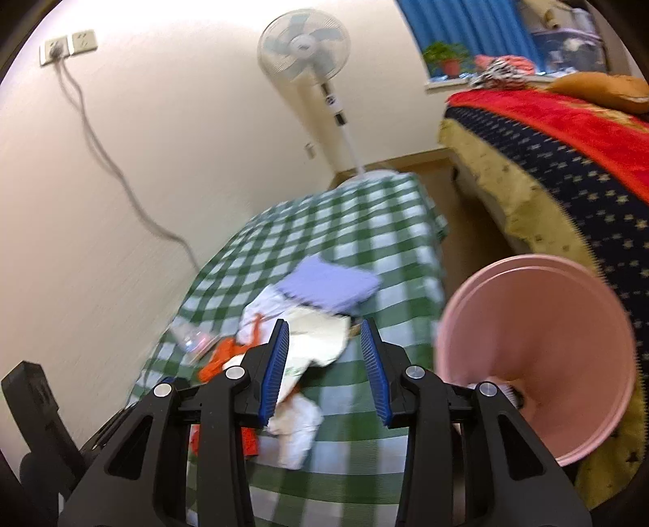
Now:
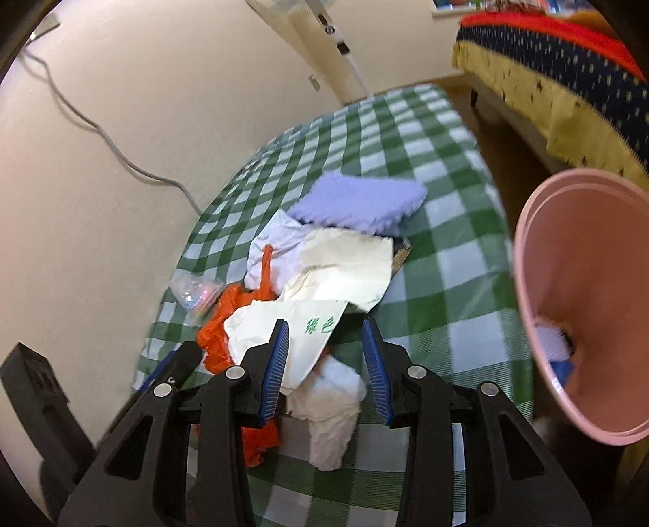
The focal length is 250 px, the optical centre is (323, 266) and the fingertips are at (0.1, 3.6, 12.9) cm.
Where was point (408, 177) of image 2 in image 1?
[369, 269]
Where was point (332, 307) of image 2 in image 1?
[301, 361]
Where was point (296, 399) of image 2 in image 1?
[273, 418]
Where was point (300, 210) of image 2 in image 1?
[285, 286]
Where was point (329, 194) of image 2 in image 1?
[308, 276]
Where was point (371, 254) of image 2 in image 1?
[333, 327]
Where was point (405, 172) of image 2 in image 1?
[368, 263]
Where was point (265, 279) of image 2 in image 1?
[255, 338]
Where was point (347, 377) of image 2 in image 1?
[309, 408]
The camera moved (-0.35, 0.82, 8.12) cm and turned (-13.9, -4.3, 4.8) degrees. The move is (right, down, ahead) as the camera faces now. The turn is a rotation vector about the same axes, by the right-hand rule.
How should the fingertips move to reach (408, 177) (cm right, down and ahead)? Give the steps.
Match in image 1: (369, 269)
Lens distortion: too large to triangulate
Depth by eye ≈ 23.2 cm
Right of the camera ≈ 8.6 cm
Down from the camera ≈ -9.0 cm
From the fingertips = (right, down, depth) - fingertips = (8.6, -9.0, 23.2) - (0.1, 3.6, 12.9) = (8.5, -12.6, 10.3) cm
Between the fingers? no
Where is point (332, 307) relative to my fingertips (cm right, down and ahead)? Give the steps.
Match in image 1: (301, 361)
Lens distortion: too large to triangulate
Depth by eye ≈ 13.7 cm
Right of the camera = (x - centre x) · depth / focal length = (332 - 323) · 13.7 / 250 = 0.5 cm
Down from the camera = (y - centre y) · depth / focal length = (307 - 266) · 13.7 / 250 = 2.2 cm
From the fingertips = (right, down, depth) - fingertips = (0.5, 2.2, 13.7) - (0.1, 3.6, 12.9) = (0.4, -1.4, 0.8) cm
Between the fingers? maybe
